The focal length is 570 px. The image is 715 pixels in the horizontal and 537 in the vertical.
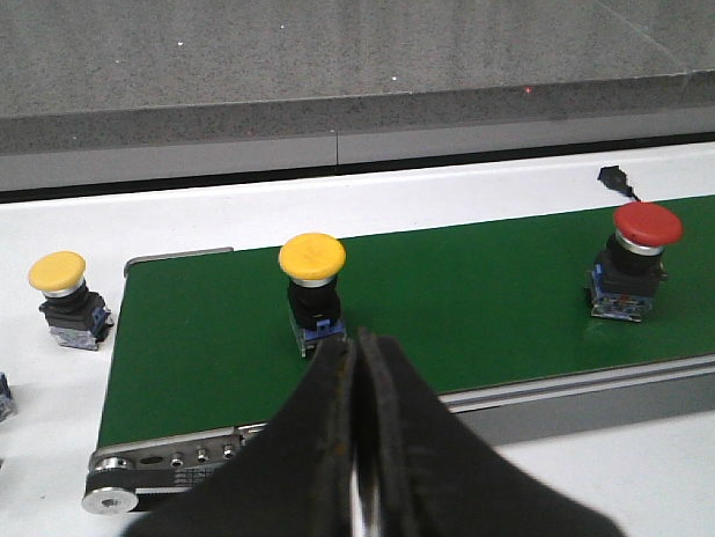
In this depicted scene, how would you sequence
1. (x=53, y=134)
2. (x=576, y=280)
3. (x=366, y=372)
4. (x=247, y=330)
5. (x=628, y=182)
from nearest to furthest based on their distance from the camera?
(x=366, y=372), (x=247, y=330), (x=576, y=280), (x=53, y=134), (x=628, y=182)

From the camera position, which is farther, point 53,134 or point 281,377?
point 53,134

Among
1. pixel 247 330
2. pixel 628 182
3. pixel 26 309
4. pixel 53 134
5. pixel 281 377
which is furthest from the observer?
pixel 628 182

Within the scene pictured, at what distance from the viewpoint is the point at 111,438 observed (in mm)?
320

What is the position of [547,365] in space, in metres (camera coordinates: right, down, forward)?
(0.118, 0.060, 0.356)

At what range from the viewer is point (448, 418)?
0.276ft

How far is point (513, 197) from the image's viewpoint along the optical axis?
59.3 cm

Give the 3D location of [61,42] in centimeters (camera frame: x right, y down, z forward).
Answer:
(-33.6, -25.7, 63.8)

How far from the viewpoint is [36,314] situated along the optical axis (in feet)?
1.561

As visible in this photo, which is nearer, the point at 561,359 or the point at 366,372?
the point at 366,372

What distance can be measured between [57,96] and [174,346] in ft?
1.092

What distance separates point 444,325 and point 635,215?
0.446ft

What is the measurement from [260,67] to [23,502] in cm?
44.2

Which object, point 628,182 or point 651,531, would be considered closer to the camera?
point 651,531

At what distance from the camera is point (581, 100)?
0.595 metres

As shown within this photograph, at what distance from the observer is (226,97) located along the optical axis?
548 mm

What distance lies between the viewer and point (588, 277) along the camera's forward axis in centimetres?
39.5

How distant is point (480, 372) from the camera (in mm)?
353

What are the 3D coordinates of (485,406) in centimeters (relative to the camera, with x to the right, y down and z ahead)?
(7.8, 8.5, 35.4)

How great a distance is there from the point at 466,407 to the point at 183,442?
0.166 meters

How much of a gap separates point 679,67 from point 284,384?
53.7cm

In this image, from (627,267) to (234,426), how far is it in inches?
10.07

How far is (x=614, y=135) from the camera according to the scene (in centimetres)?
65.1
